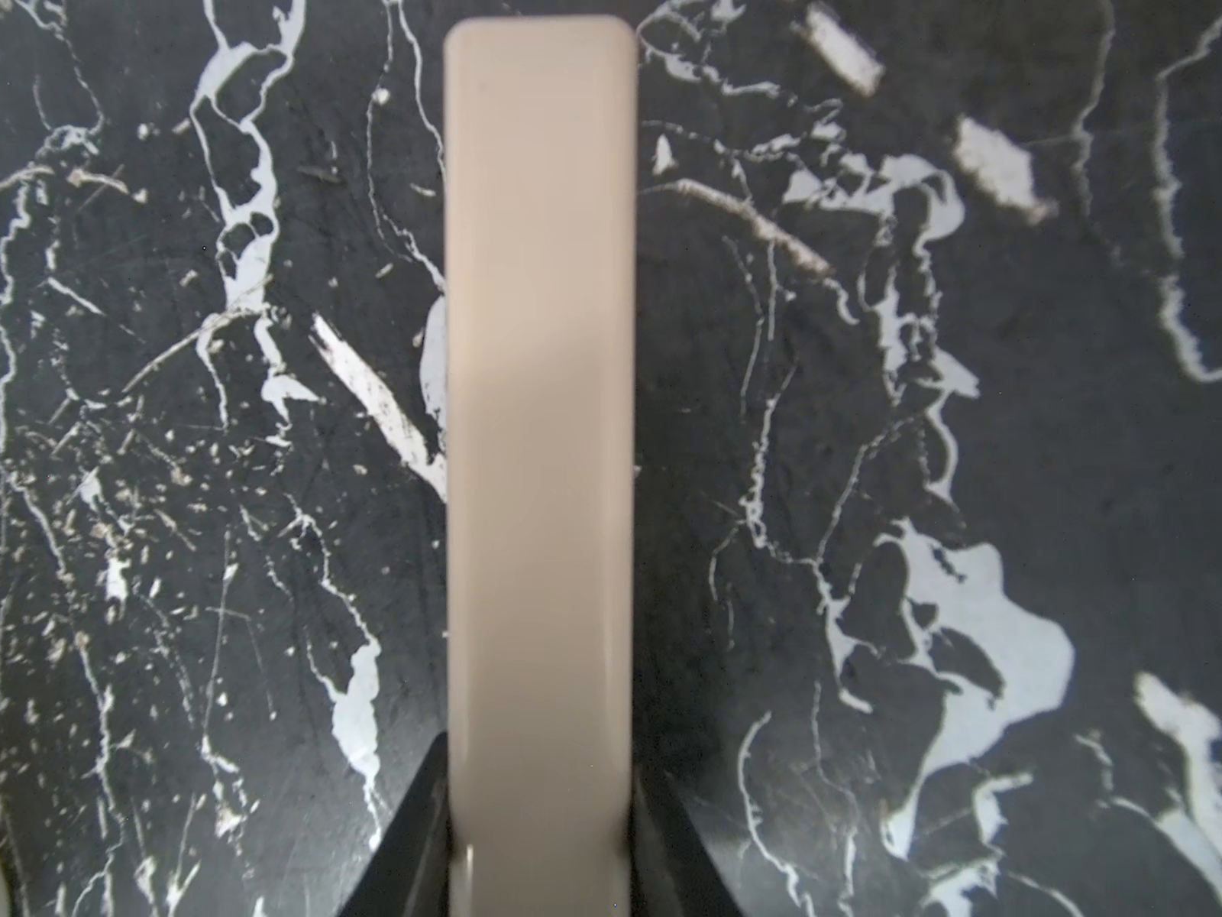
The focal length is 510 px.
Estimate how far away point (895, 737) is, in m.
0.097
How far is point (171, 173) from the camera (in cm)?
12.2
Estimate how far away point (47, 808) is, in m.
0.129
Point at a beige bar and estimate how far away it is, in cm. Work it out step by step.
Position in the image: (515, 565)
Edge pixels: (448, 466), (632, 466)
Span in the image = 632 − 448 = 184 px
Actual span ≈ 2.5 cm
Depth = focal length × actual span / span in the image = 510 × 2.5 / 184 = 6.9 cm
